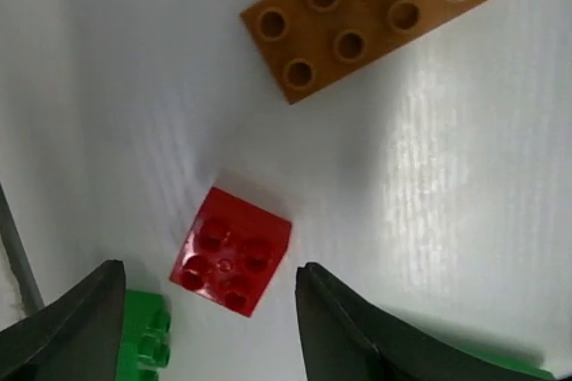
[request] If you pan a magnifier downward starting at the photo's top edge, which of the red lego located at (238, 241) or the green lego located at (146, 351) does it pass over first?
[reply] the red lego
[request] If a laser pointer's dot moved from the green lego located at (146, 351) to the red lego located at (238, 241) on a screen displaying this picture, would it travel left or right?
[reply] right
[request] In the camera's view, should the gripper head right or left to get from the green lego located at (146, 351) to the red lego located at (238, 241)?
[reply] right
